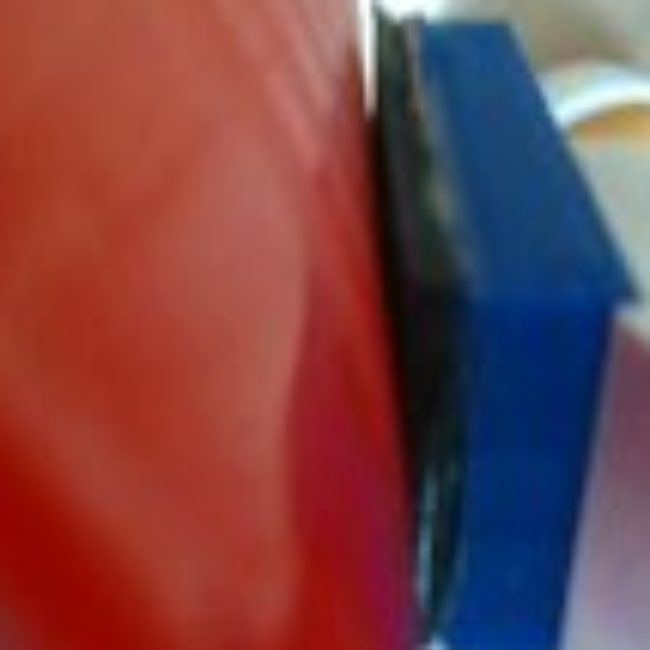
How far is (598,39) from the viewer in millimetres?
265

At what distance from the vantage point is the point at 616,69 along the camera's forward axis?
25.1cm

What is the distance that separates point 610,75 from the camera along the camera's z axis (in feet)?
0.80

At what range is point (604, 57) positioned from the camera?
0.27 metres

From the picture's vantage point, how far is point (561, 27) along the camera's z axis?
26.3 cm

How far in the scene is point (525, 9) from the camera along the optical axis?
25.9 centimetres

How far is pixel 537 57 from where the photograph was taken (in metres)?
0.27

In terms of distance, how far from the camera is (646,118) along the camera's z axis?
0.815ft
